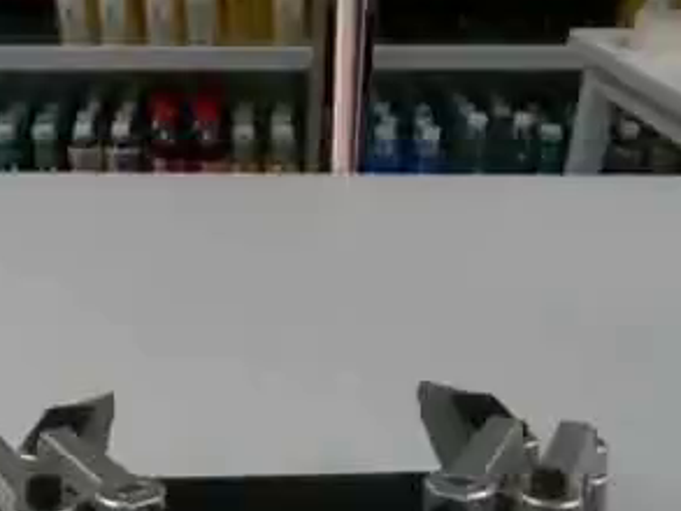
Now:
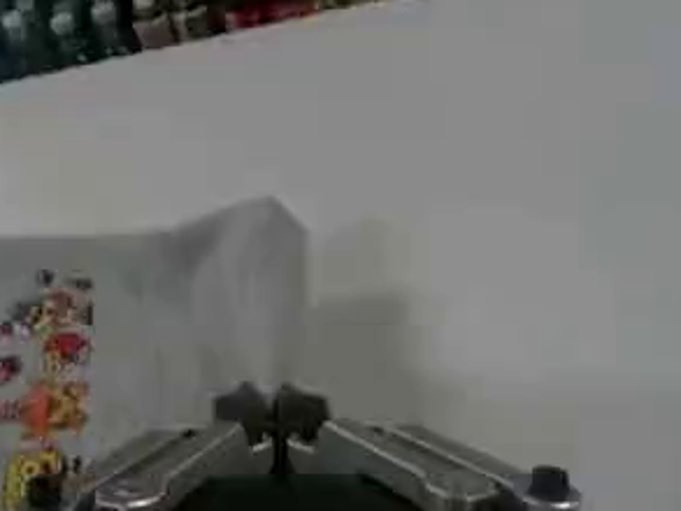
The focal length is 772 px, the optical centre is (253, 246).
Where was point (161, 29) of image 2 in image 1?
[93, 157]
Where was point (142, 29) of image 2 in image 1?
[76, 154]
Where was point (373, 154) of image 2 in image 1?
[242, 288]
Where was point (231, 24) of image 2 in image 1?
[158, 167]
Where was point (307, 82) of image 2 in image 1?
[204, 224]
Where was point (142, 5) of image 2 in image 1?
[82, 133]
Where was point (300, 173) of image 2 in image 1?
[182, 291]
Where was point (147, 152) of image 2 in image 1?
[60, 252]
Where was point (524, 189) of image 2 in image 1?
[349, 334]
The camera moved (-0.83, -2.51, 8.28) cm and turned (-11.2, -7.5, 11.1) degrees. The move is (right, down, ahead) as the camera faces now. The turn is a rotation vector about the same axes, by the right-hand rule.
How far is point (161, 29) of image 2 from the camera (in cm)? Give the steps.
In image 1: (93, 157)
Lens distortion: small
With the camera's turn undone = (93, 157) rotated by (11.2, 7.5, -11.1) degrees = (163, 27)
Disparity in x = 163 − 161 = 2 px, too small to triangulate
Estimated depth ≈ 127.3 cm
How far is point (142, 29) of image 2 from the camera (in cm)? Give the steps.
In image 1: (76, 154)
Lens distortion: small
With the camera's turn undone = (76, 154) rotated by (11.2, 7.5, -11.1) degrees = (145, 27)
Disparity in x = 145 − 142 = 3 px, too small to triangulate
Estimated depth ≈ 127.2 cm
